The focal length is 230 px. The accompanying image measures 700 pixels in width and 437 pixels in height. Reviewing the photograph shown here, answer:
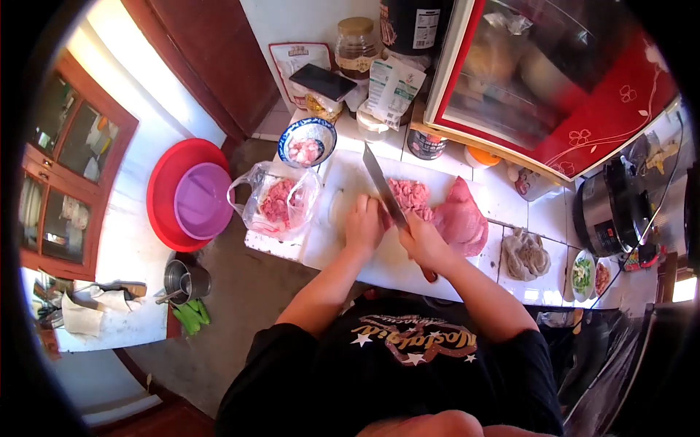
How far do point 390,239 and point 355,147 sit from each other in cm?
25.4

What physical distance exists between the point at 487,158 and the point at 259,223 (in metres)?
0.595

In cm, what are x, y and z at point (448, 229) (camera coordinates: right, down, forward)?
(19.2, 2.3, 47.2)

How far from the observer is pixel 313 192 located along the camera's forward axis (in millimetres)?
486

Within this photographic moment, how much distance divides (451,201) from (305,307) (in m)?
0.390

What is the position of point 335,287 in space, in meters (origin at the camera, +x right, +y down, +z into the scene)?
(-0.047, 0.125, 0.396)

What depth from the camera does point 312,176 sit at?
18.78 inches

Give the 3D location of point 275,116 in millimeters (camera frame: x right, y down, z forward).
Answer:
(-760, -905, 1720)

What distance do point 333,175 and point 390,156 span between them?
0.495 feet

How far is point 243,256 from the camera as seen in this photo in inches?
50.69

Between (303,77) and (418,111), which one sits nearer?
(418,111)

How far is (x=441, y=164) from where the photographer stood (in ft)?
1.819

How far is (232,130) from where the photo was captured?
1.400 m

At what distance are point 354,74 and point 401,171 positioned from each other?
0.857 feet

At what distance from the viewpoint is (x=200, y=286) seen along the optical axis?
1.311 metres

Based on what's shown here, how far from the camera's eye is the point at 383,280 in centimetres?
47.1

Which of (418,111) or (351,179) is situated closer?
(418,111)

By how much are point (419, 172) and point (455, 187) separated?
0.097 m

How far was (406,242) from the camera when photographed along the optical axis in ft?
1.237

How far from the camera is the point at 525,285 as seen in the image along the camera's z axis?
47.3 centimetres
